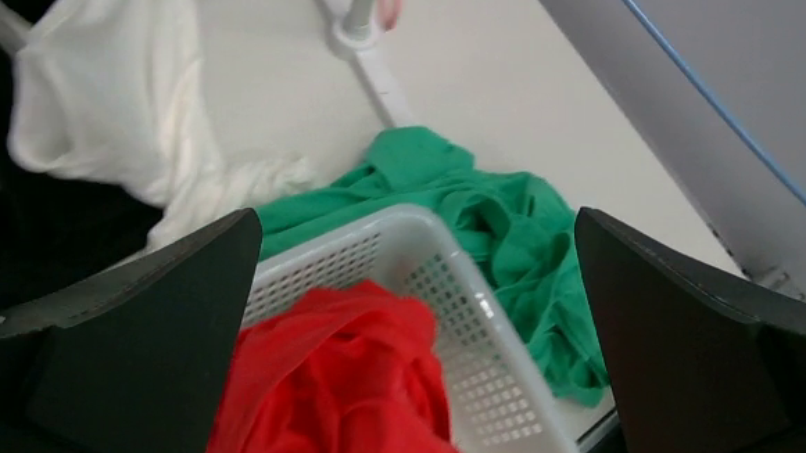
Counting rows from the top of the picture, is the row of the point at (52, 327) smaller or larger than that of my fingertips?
The row number is larger for the point at (52, 327).
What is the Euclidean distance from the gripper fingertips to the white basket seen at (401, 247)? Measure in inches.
That's about 13.4 inches.
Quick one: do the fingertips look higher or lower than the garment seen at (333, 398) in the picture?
In the picture, the fingertips appear higher than the garment seen at (333, 398).
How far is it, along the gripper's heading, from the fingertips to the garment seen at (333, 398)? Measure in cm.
That'd be 2.2 centimetres.
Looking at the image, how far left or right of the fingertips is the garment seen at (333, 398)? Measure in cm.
Approximately 5.7 centimetres left.
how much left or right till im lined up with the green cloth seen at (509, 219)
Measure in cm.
Approximately 8.3 centimetres right.
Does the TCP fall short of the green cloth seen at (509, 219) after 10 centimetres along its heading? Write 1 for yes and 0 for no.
1
